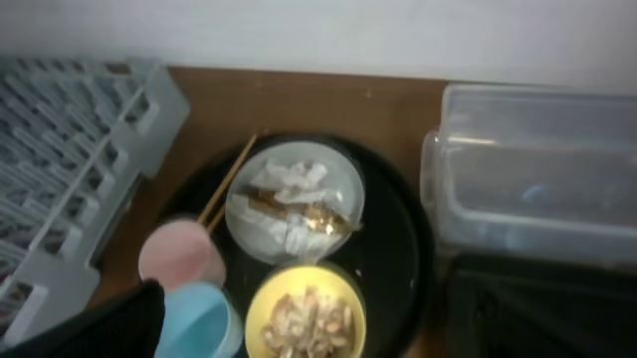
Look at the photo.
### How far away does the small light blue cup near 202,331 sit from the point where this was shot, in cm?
32.0

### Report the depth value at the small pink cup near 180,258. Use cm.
33.6

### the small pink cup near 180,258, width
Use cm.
8.3

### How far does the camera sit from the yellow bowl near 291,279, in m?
0.358

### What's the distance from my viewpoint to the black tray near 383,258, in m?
0.394

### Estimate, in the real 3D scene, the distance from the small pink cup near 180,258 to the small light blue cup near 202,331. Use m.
0.077

